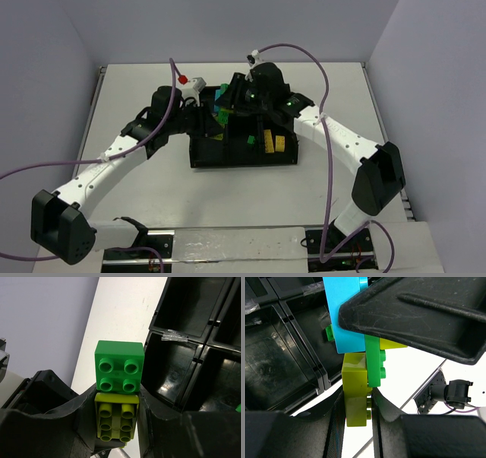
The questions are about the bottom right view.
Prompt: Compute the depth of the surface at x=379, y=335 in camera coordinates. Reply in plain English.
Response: Measured from the camera, the surface at x=379, y=335 is 8.0 centimeters away.

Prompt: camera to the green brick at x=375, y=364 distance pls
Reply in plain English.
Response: The camera sees the green brick at x=375, y=364 at a depth of 10.6 centimeters.

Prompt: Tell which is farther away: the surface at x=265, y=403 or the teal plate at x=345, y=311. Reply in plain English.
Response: Of the surface at x=265, y=403 and the teal plate at x=345, y=311, the camera is farther from the surface at x=265, y=403.

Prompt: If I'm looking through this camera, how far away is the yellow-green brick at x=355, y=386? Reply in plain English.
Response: The yellow-green brick at x=355, y=386 lies at roughly 11.6 centimeters from the camera.

